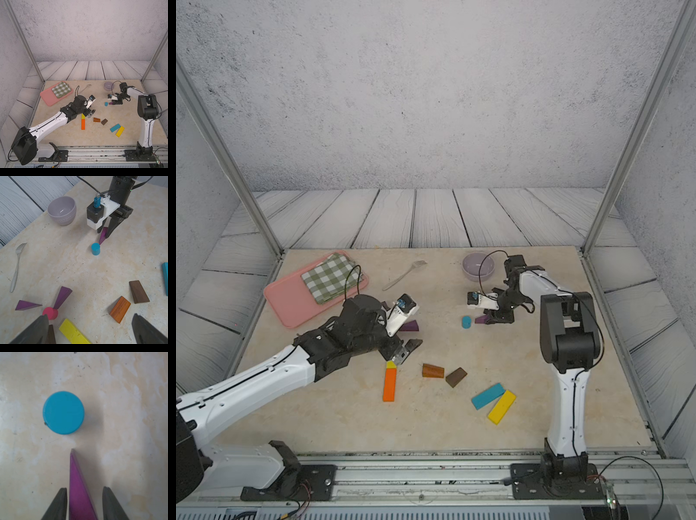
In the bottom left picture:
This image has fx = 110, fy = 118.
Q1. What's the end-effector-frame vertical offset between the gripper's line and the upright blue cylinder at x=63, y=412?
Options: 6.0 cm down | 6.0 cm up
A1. 6.0 cm up

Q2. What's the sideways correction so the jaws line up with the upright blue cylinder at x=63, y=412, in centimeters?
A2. 1.7 cm left

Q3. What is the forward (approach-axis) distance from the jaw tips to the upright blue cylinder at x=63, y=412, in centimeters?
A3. 1.4 cm

